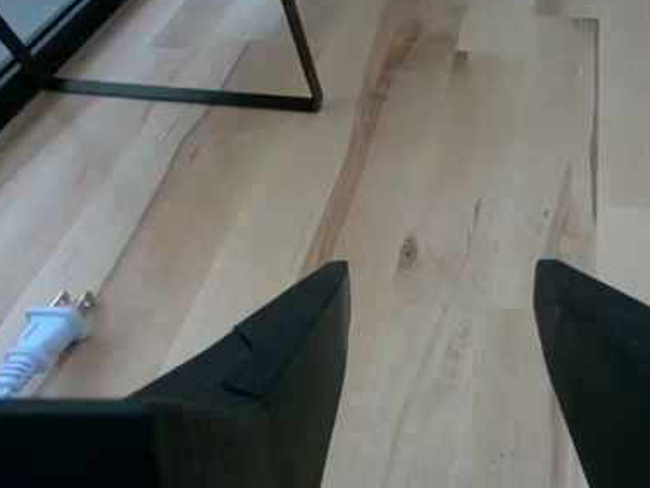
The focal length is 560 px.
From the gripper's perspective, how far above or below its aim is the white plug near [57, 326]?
8.1 cm down.
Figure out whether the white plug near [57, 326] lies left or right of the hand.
Left.
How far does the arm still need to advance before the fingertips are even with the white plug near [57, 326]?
10.2 cm.
